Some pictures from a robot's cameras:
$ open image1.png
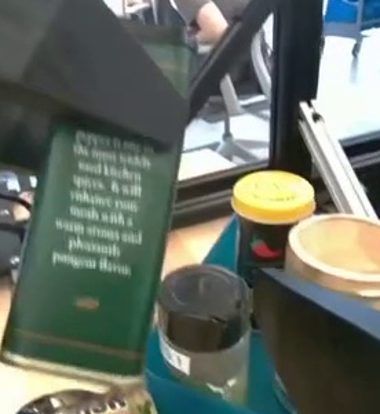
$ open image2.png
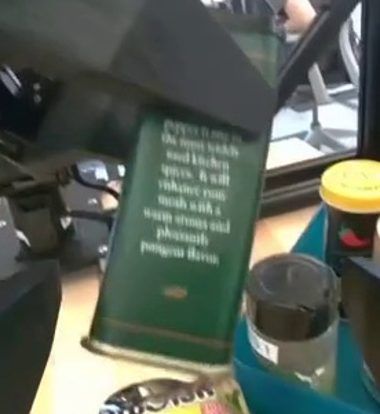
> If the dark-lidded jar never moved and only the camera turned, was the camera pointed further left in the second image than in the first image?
yes
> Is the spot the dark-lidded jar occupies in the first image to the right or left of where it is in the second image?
left
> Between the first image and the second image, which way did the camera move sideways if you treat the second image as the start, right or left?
right
